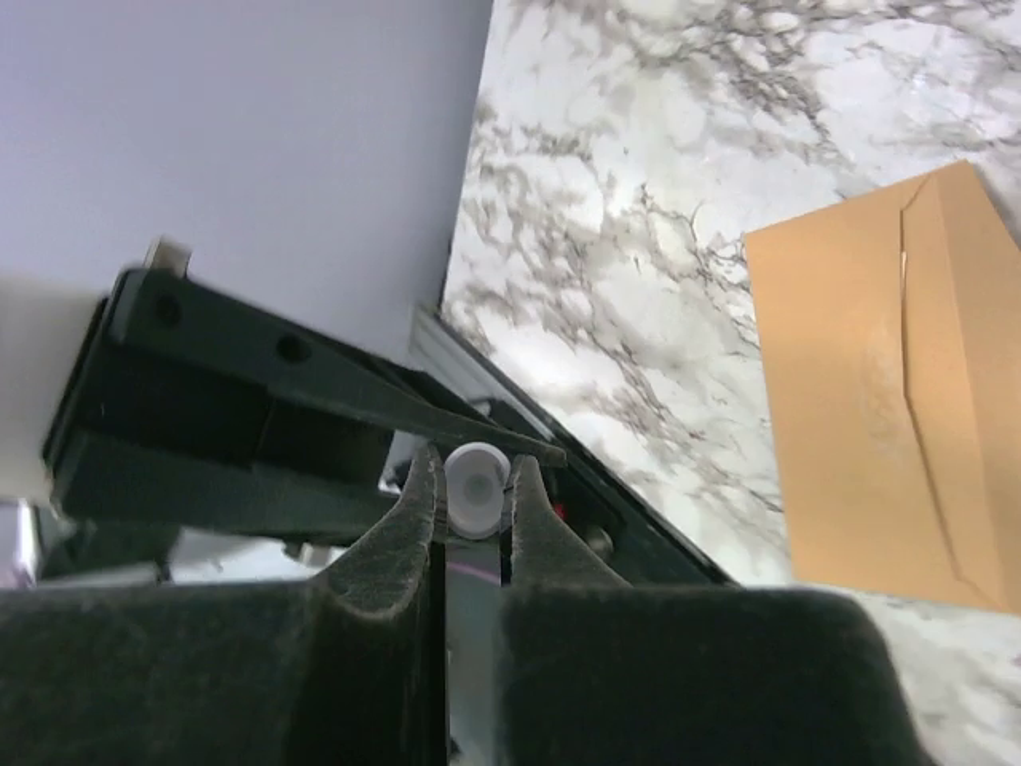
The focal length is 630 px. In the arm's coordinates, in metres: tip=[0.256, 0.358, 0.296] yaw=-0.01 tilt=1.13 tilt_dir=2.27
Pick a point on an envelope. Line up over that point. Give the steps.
Envelope: pixel (887, 291)
Where the gripper would land: (959, 383)
Offset right in the picture ≈ -0.034 m
Offset up in the picture ≈ 0.047 m
Picture right, in the arm's axes = (cos(yaw), sin(yaw)) = (cos(-0.01), sin(-0.01)) = (1.000, -0.010)
Picture up, in the arm's axes = (-sin(yaw), cos(yaw)) = (0.010, 1.000)
Move = offset right * picture right + offset up * picture up = -0.034 * (1.000, -0.010) + 0.047 * (0.010, 1.000) = (-0.034, 0.047) m
New position = tip + move = (0.256, 0.358) + (-0.034, 0.047) = (0.222, 0.405) m
Distance to move = sqrt((-0.034)^2 + 0.047^2) = 0.058 m
Lined up already (within 0.02 m)? 0.058 >= 0.02, so no
